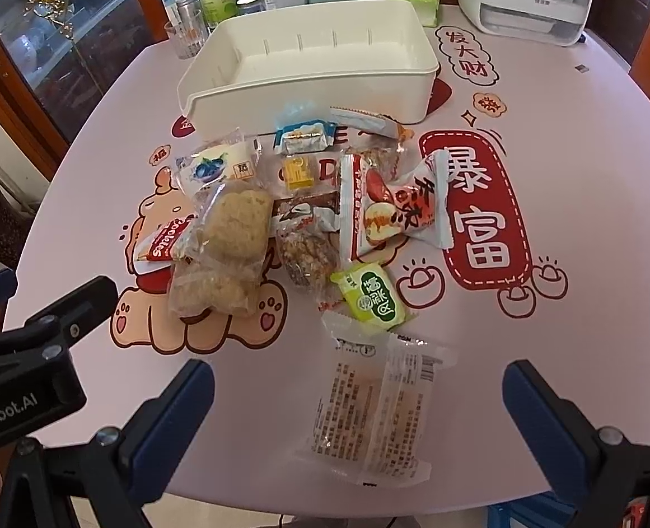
[INFO] dist the spot at pixel x=595, y=307 to the spot at pixel x=98, y=130 (cm): 80.7
[INFO] the spot at pixel x=247, y=373 depth estimate (cm): 28.3
[INFO] lens-to-spot at pixel x=344, y=422 distance (cm): 21.3
[INFO] the spot at pixel x=595, y=307 behind the spot at pixel x=407, y=441 (depth) (cm): 5.4
[INFO] point-to-point distance the spot at pixel x=566, y=317–the spot at pixel x=407, y=441 (cm): 19.3
[INFO] camera depth of the spot at pixel x=98, y=130 (cm): 51.6
[INFO] depth of the spot at pixel x=352, y=283 (cm): 28.4
